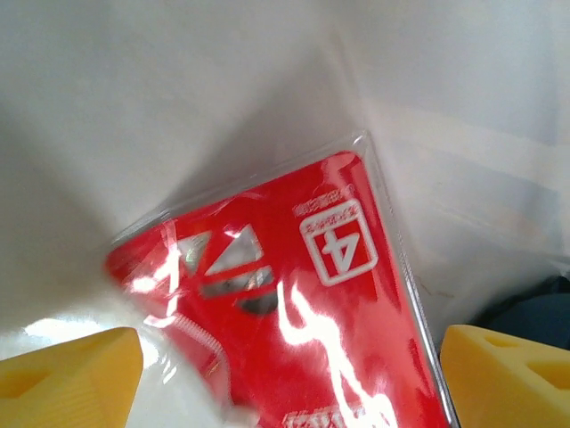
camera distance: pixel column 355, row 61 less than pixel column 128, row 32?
No.
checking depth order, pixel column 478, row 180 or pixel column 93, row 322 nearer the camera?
Pixel column 93, row 322.
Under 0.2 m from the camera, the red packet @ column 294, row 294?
Yes.
